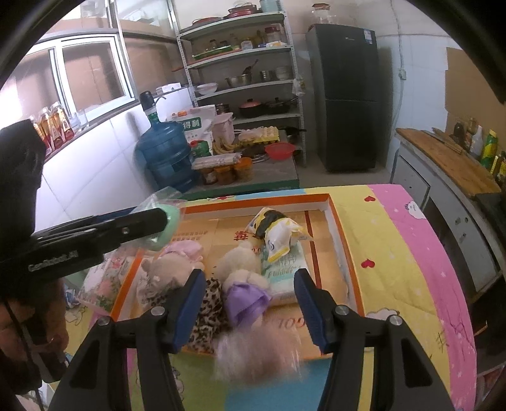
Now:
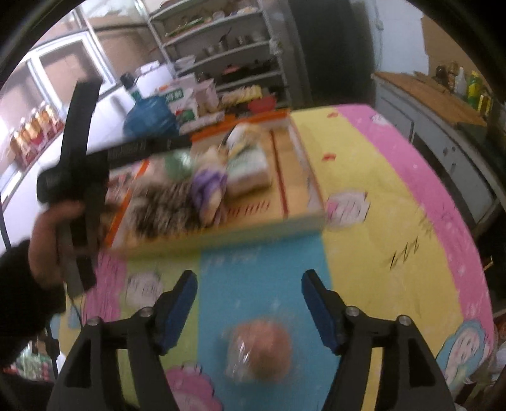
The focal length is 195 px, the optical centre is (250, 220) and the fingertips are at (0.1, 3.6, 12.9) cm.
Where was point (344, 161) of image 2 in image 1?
[382, 269]
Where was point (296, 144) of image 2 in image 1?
[337, 242]
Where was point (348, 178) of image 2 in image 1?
[384, 292]
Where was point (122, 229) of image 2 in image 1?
[130, 301]
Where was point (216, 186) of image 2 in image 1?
[260, 310]
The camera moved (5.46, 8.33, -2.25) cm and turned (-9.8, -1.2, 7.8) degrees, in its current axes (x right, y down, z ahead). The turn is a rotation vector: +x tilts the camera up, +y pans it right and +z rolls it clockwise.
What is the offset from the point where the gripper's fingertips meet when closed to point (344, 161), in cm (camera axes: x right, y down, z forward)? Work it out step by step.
Same point in image 1: (382, 269)
Lens distortion: too large to triangulate
Estimated depth ≈ 22.8 cm
Right of the camera ≈ 12.4 cm
Down from the camera ≈ -7.9 cm
Offset = (right, down, depth) − fingertips = (12.4, -7.9, 22.8) − (0.1, 3.6, 12.9) = (12.3, -11.5, 9.9) cm
Between the fingers? no
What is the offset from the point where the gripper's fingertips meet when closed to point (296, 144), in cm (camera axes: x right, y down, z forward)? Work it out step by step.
Same point in image 1: (337, 242)
Lens distortion: too large to triangulate
Estimated depth ≈ 25.7 cm
Right of the camera ≈ 6.6 cm
Down from the camera ≈ -10.9 cm
Offset = (right, down, depth) − fingertips = (6.6, -10.9, 25.7) − (0.1, 3.6, 12.9) = (6.5, -14.5, 12.8) cm
Between the fingers? no
